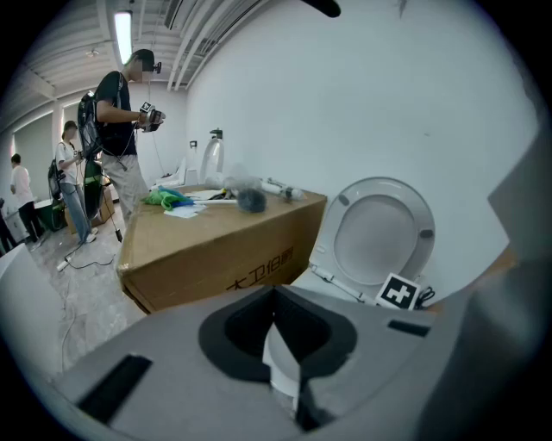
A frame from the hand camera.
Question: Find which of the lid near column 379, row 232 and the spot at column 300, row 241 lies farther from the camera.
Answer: The spot at column 300, row 241

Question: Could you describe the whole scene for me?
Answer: A grey and black gripper fills the bottom of the view, facing a big cardboard box with a green item, some papers and other small things on top. To the right is a white toilet with its lid raised, next to a black and white square marker. On the left, a few people stand on a pale floor, and the nearest wears a dark cap and a backpack while holding a device.

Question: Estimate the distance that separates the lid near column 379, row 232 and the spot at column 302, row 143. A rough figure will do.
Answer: About 60 centimeters

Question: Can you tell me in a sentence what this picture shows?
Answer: It's a fisheye view from a gripper in a white-walled room, with a cardboard box holding assorted items, a toilet with its lid up, and several people standing in the background.

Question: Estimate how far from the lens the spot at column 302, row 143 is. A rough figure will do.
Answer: About 67 centimeters

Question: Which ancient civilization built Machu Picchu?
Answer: The Inca built Machu Picchu in the 15th century.

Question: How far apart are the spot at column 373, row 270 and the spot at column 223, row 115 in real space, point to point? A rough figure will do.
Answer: About 175 centimeters

